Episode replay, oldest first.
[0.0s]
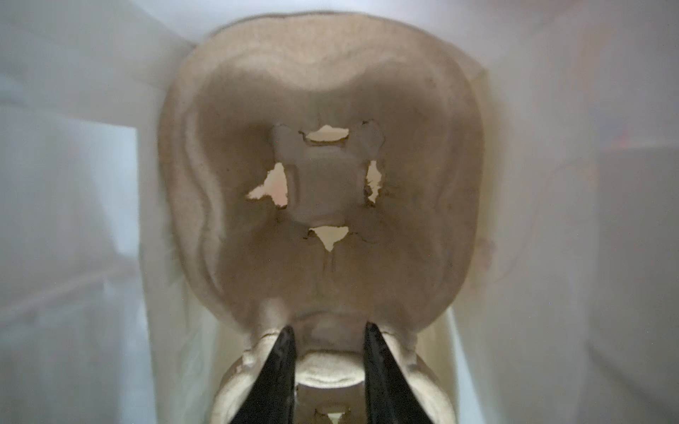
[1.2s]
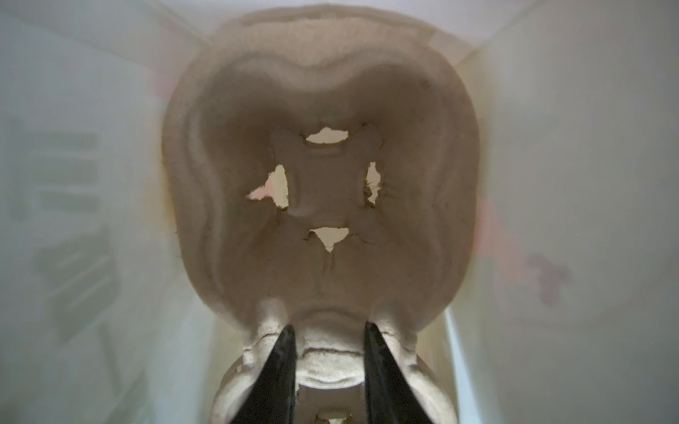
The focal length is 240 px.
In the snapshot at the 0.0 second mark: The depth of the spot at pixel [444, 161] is 0.08 metres.
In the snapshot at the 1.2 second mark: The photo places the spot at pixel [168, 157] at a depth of 0.08 metres.
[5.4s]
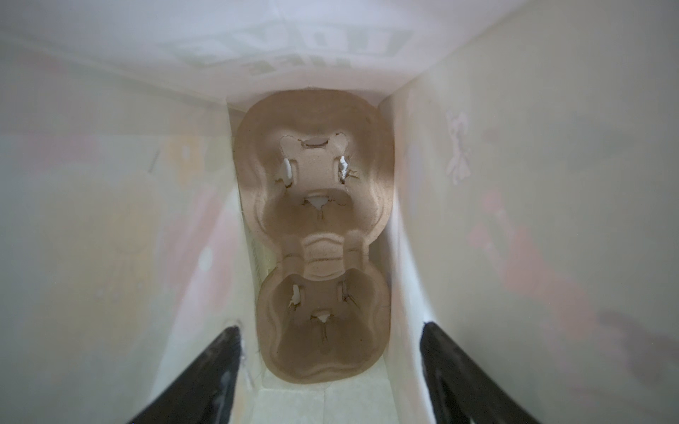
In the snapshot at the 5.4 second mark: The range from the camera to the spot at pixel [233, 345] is 0.09 metres.
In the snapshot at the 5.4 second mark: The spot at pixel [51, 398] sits 0.07 metres from the camera.
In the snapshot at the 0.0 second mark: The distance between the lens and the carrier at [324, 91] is 0.08 metres.
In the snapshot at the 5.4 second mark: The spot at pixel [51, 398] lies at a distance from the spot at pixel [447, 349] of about 0.12 metres.
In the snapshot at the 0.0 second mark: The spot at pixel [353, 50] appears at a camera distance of 0.07 metres.
